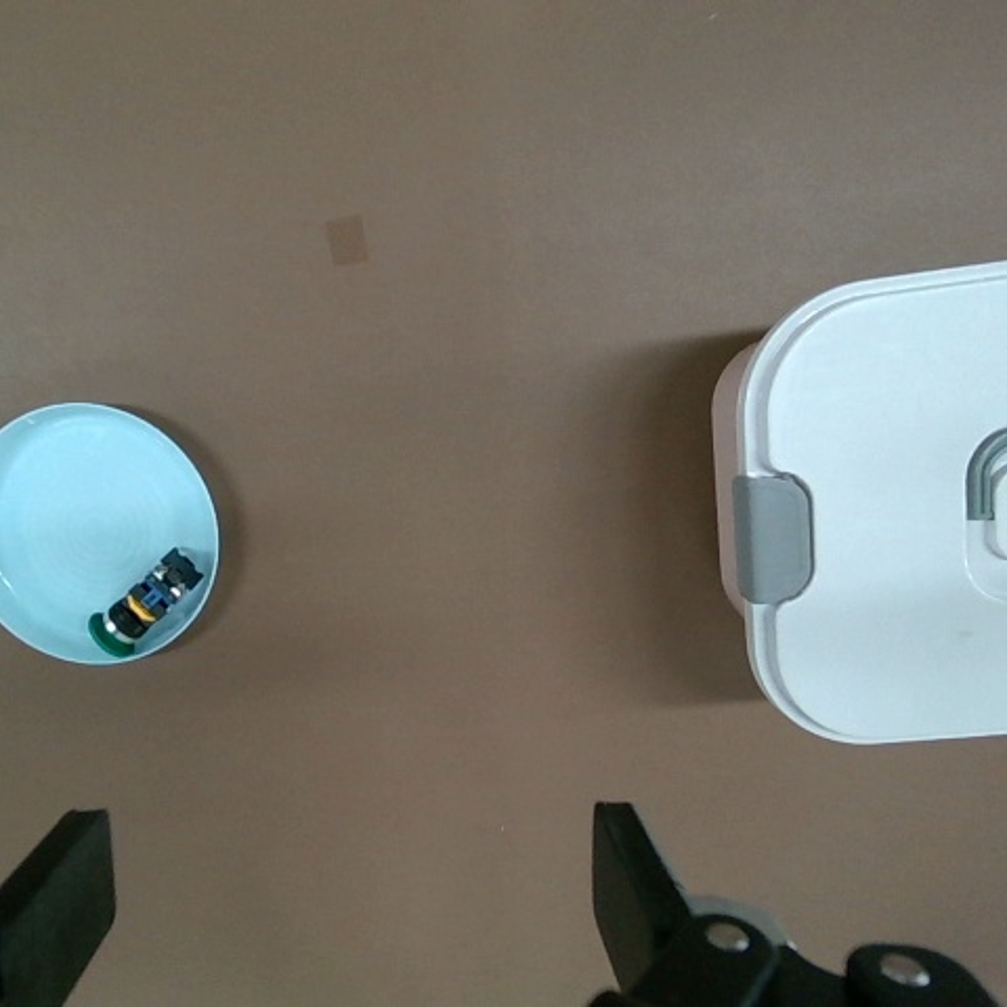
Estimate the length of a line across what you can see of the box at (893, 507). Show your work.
Actual size ≈ 23.4 cm
Endpoints: (893, 277), (893, 741)
Size in pixels = 741 − 277 = 464 px
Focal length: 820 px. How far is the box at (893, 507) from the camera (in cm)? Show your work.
Depth = focal length × actual size / size in pixels = 820 × 23.4 / 464 = 41.4 cm
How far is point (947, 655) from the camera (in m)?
0.410
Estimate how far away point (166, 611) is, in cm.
55.6
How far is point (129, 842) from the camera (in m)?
0.621
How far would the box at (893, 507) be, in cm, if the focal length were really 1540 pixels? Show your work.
Depth = focal length × actual size / size in pixels = 1540 × 23.4 / 464 = 77.7 cm
